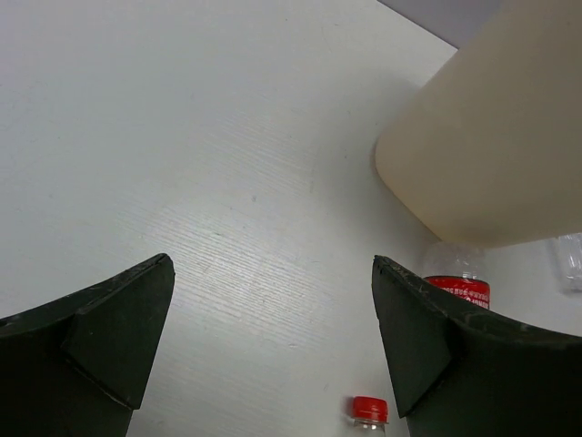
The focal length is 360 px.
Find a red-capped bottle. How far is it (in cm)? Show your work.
Location: (453, 268)
Edge pixels: (423, 267), (484, 278)
Size in pixels = sqrt((484 - 423)**2 + (278 - 267)**2) = 62 px
Real size ~ 5.9 cm
Depth = focal length * real size / size in pixels = 360 * 5.9 / 62 = 34.3 cm
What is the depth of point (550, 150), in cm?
23.7
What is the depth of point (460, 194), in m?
0.320
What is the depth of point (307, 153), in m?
0.390
